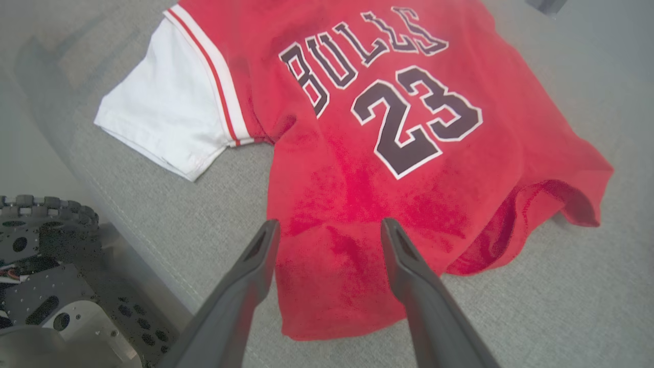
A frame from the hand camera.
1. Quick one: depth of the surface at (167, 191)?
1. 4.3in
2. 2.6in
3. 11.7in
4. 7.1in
4.
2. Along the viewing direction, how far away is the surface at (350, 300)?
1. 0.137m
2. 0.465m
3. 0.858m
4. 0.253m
1.
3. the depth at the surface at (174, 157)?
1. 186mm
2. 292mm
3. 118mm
1.
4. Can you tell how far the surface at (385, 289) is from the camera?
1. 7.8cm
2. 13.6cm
2.
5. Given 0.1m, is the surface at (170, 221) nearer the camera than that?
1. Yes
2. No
2.
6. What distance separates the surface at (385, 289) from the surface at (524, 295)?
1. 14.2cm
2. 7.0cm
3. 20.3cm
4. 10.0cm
4.
